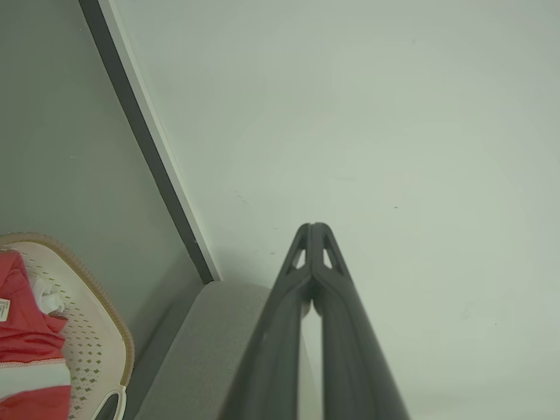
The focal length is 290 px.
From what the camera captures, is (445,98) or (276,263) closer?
(445,98)

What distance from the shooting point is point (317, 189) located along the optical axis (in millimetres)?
684

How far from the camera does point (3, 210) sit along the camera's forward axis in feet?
1.454

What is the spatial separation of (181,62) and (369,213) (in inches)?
20.82

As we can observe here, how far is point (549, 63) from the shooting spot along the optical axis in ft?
1.450

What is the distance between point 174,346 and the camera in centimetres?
64.4

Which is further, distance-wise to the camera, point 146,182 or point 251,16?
point 146,182

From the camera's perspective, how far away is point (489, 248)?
631 millimetres

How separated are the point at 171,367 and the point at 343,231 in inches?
19.24

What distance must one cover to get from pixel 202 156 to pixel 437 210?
1.874 ft

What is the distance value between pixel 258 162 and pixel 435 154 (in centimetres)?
39.2

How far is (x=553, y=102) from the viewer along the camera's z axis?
46.5 cm

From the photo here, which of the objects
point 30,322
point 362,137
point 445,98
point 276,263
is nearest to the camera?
point 30,322

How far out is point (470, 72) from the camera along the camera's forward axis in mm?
484

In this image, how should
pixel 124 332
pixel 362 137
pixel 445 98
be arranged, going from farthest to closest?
pixel 362 137 → pixel 445 98 → pixel 124 332

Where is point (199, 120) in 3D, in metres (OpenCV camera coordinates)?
(-0.178, -0.202, 0.676)

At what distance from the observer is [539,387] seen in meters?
0.796

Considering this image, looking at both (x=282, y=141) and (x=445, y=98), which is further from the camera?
(x=282, y=141)

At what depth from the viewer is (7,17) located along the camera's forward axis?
0.447 metres

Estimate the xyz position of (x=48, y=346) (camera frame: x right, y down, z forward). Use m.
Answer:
(-0.329, 0.195, 0.419)

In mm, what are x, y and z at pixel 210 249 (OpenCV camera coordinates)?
(-200, 118, 864)

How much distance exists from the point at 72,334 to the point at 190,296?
0.411 metres

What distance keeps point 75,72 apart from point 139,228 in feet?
1.130
